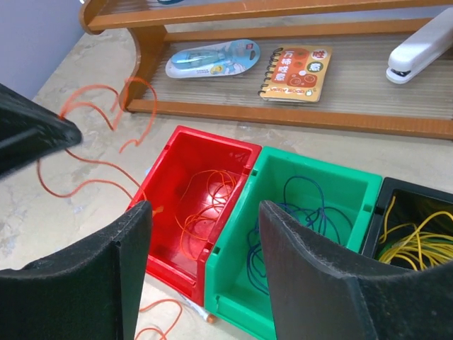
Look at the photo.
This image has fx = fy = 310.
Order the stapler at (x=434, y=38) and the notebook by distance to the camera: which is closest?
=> the stapler
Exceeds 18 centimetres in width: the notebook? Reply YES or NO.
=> NO
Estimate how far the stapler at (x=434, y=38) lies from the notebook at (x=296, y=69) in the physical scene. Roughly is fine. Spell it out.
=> sixteen centimetres
